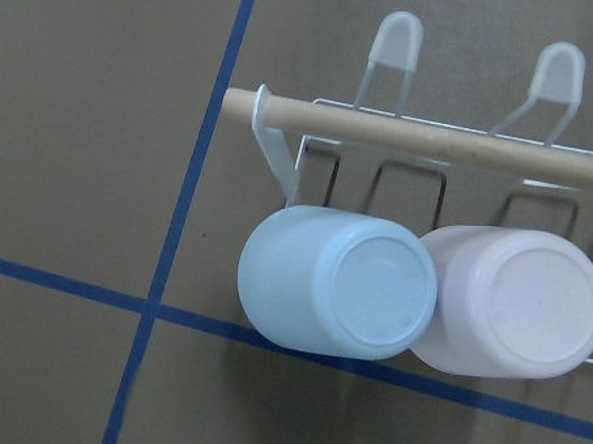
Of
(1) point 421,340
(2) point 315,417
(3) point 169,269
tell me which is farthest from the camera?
(3) point 169,269

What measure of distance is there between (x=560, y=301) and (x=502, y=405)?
0.546 ft

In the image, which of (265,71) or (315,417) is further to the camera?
(265,71)

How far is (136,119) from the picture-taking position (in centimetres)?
43.2

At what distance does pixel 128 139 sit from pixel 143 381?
168mm

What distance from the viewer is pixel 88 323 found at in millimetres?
409

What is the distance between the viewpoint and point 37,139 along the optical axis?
436mm

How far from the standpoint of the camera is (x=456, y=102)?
1.355 feet

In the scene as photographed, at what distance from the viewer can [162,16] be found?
17.48 inches

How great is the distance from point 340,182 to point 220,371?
14.8 cm

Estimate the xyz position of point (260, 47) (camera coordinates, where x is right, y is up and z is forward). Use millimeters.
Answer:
(-26, 126, 433)

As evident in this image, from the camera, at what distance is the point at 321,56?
1.402 ft

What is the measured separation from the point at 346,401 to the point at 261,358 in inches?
2.38

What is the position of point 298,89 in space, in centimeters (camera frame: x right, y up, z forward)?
(0.1, 9.4, 42.4)

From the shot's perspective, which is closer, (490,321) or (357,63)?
(490,321)

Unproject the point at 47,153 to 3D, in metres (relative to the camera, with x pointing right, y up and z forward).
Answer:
(-0.179, 0.050, 0.433)

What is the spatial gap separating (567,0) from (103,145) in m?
0.343

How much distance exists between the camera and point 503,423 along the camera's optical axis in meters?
0.375

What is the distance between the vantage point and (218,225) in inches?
16.25

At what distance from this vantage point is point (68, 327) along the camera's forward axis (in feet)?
1.345

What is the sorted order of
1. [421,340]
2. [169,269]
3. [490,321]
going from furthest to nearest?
1. [169,269]
2. [421,340]
3. [490,321]

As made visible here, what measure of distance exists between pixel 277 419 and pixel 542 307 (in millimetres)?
209

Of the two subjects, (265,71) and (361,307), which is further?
(265,71)
